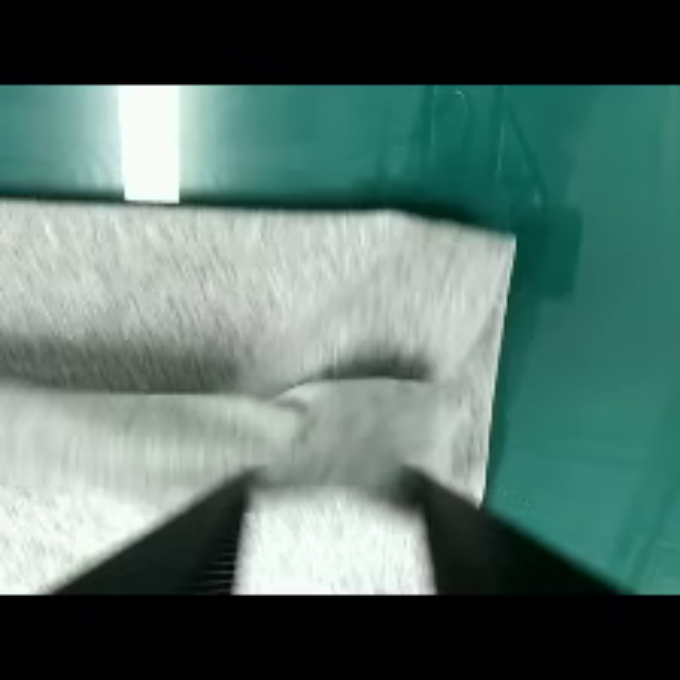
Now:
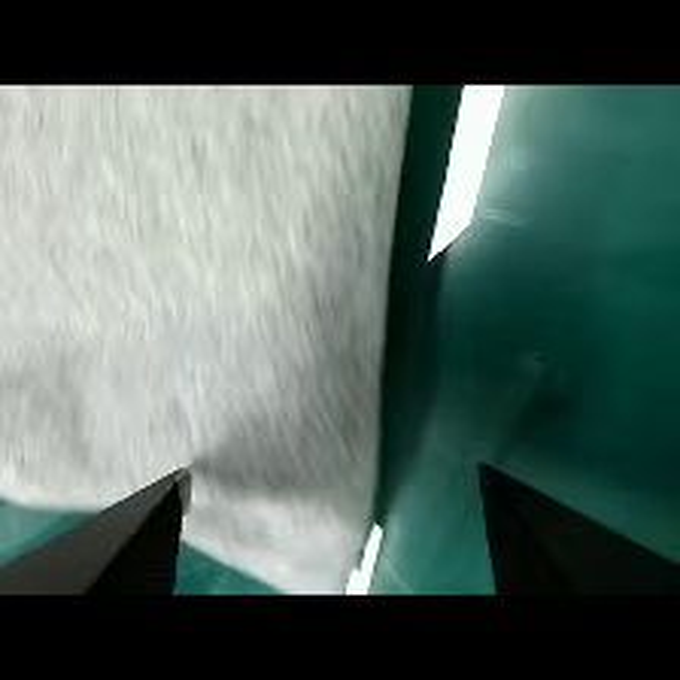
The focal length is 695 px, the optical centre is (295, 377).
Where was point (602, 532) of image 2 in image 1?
on the gripper
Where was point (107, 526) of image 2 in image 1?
on the gripper
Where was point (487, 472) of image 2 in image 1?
on the gripper
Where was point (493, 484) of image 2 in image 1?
on the gripper
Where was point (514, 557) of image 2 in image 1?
on the gripper
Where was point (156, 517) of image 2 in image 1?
on the gripper
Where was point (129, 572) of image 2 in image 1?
on the gripper
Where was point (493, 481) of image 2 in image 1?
on the gripper
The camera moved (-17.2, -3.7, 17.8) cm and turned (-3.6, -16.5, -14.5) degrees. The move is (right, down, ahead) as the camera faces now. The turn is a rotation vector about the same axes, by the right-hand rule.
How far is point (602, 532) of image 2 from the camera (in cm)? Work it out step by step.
Match in image 1: it moves with the camera, so can't triangulate
Depth ~ 12.4 cm
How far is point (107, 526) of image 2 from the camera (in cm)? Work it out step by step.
Match in image 1: it moves with the camera, so can't triangulate
Depth ~ 13.2 cm
